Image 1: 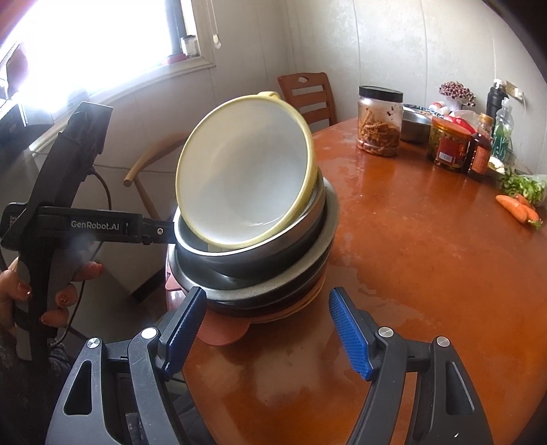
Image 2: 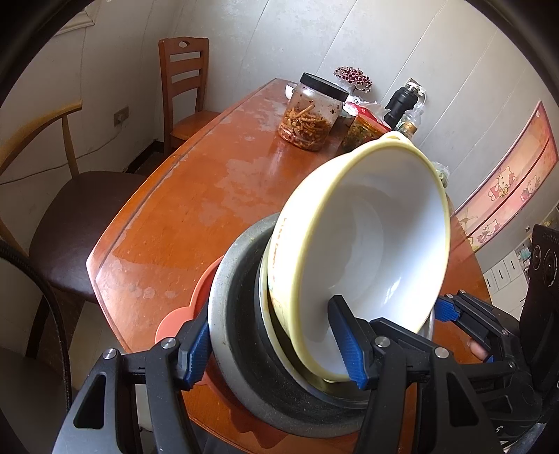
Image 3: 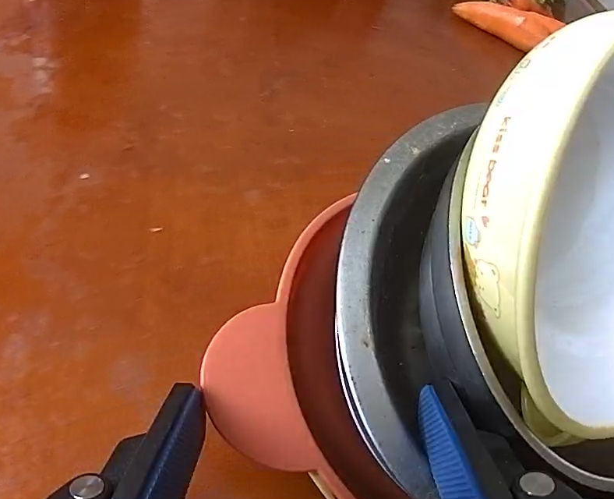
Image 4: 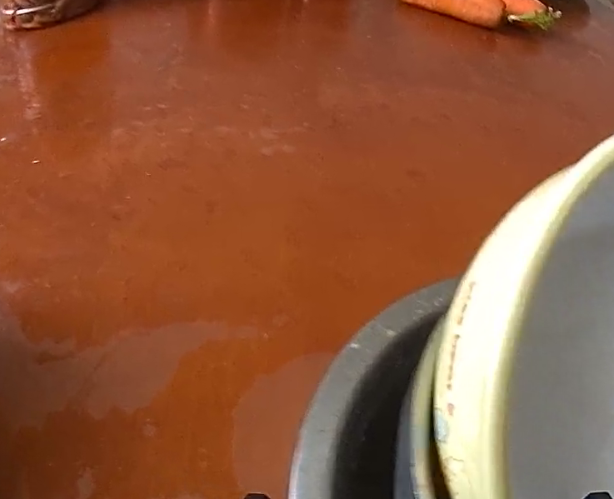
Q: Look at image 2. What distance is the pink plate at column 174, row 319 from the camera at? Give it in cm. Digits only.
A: 11.0
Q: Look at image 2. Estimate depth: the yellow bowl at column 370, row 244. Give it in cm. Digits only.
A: 12.8
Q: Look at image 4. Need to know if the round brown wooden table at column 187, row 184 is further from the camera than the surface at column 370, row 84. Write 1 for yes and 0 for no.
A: 0
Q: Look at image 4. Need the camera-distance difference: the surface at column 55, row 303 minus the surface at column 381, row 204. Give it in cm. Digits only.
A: -4.8
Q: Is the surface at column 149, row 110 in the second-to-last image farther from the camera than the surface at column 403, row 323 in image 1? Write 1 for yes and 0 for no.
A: 1
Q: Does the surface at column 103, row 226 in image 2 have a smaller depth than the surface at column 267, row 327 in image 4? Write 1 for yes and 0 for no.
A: 0
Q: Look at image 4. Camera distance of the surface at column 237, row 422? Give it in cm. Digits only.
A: 15.3
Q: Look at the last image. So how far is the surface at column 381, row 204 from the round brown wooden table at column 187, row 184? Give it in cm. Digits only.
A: 8.7
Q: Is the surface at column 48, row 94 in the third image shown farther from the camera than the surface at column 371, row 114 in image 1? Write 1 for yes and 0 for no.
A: 0
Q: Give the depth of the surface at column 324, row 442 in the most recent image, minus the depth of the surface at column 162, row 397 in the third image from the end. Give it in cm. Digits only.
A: 6.0
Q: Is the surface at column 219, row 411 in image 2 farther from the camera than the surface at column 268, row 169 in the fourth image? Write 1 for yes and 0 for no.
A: 0
